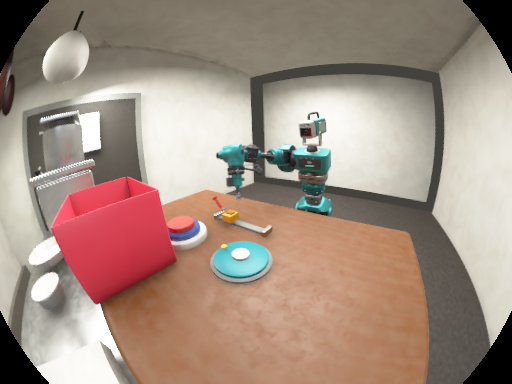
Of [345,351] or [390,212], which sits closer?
[345,351]

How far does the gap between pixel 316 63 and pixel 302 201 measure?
3.723m

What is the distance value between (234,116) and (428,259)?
4781 mm

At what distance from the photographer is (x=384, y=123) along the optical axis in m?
3.198

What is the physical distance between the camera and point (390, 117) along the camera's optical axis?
9.998ft

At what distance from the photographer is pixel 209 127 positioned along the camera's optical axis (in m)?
3.409

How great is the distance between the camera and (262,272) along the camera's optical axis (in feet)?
1.502

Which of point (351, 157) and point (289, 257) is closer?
point (289, 257)

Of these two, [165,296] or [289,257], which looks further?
[289,257]

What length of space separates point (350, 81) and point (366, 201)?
10.323 ft

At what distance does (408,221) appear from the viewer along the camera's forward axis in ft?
7.344

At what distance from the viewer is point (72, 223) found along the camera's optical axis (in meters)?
0.225

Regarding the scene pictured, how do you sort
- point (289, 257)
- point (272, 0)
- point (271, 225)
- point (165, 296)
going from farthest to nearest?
1. point (272, 0)
2. point (271, 225)
3. point (289, 257)
4. point (165, 296)

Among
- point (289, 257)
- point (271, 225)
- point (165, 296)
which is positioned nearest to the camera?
point (165, 296)

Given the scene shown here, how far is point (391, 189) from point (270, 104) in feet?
14.412

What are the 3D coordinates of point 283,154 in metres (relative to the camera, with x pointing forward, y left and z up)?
(1.045, -0.174, 0.237)

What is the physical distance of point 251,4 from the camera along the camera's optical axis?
3.934 ft

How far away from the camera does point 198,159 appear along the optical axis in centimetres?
334.0

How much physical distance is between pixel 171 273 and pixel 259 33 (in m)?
3.264

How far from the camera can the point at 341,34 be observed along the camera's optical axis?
5.458 feet

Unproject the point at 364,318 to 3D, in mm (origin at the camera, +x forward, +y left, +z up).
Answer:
(265, -258, -301)

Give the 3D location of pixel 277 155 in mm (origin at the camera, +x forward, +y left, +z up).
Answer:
(1007, -130, 221)

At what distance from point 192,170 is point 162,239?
9.968ft
